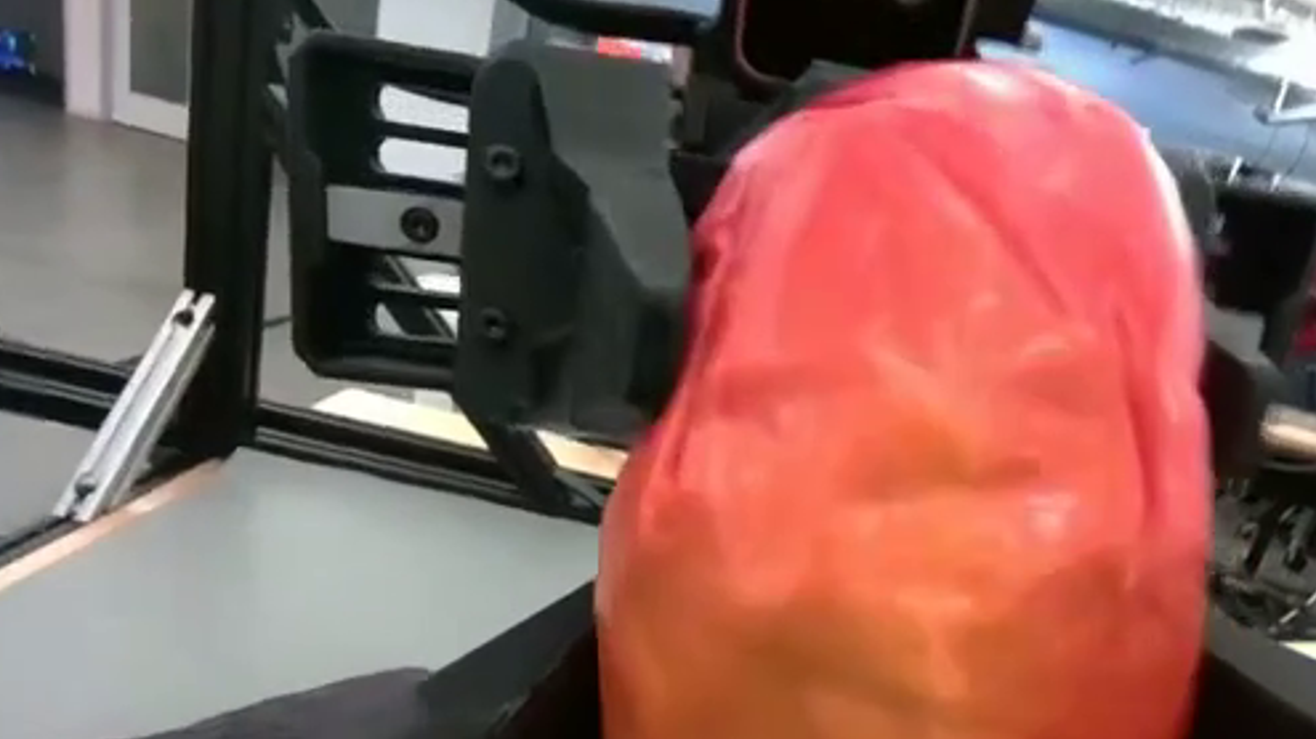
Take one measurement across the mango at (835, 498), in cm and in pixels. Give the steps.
Real span: about 5.5 cm
Edge pixels: (615, 493), (1210, 509)
Span in the image = sqrt((1210 - 615)^2 + (509 - 493)^2) = 595 px
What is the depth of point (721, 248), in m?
0.085
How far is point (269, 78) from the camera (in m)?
0.485
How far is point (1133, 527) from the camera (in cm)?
7.3
